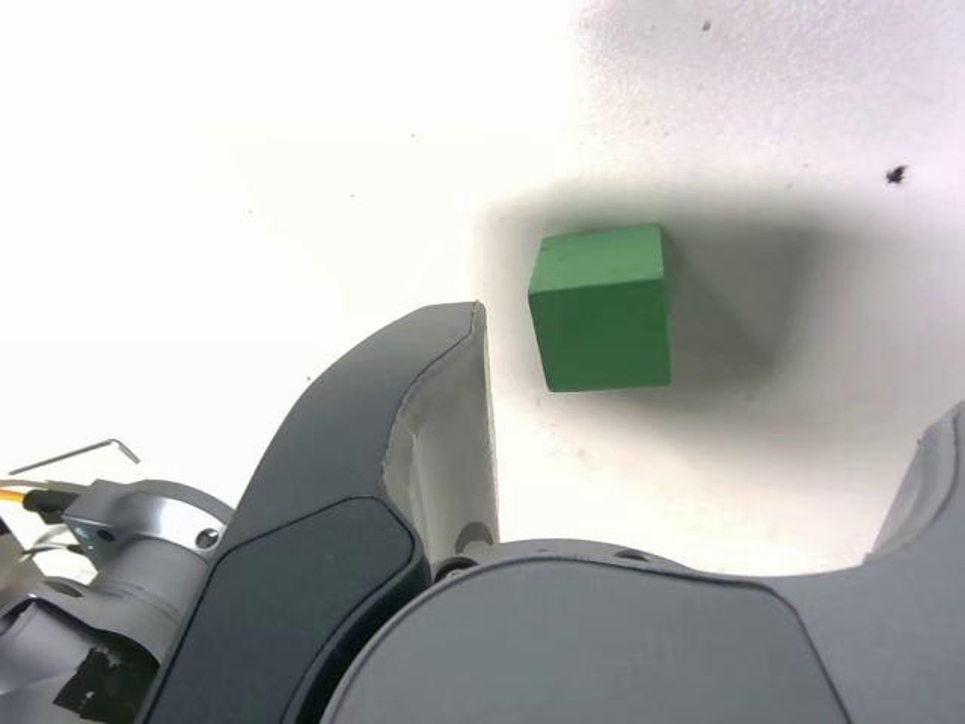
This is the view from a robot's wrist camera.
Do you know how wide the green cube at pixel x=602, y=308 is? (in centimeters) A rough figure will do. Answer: 4 cm
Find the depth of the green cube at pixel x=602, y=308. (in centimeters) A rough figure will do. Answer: 17 cm
